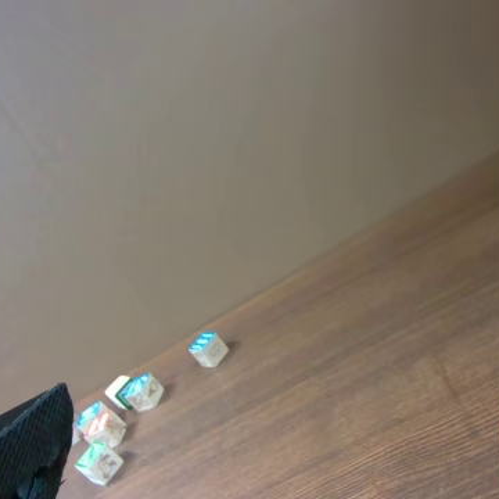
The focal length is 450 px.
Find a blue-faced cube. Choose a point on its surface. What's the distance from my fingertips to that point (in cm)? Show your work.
Where the fingertips would meet: at (288, 413), depth ~ 9.5 cm
Blue-faced cube: at (142, 392), depth ~ 53.4 cm
Forward = object depth - fingertip depth = 53.4 - 9.5 = 43.9 cm
Right of the fingertips ~ -17.6 cm
Down from the fingertips ~ 13.8 cm
Total distance = sqrt(forward**2 + right**2 + down**2) = sqrt(43.9**2 + (-17.6)**2 + 13.8**2) = 49.3 cm
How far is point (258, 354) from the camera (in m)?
0.52
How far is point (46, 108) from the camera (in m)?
0.55
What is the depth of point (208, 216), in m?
0.62
